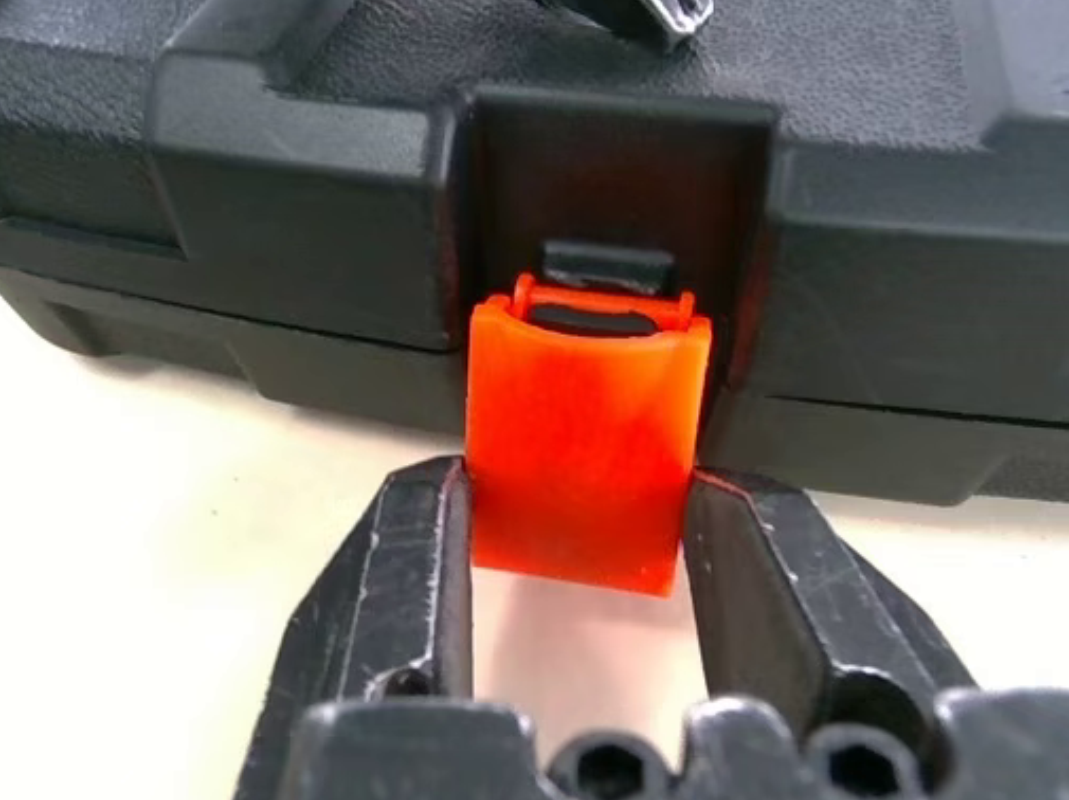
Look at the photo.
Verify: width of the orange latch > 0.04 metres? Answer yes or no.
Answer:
No.
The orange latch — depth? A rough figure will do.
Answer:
From where the picture was taken, the orange latch is about 0.10 metres away.
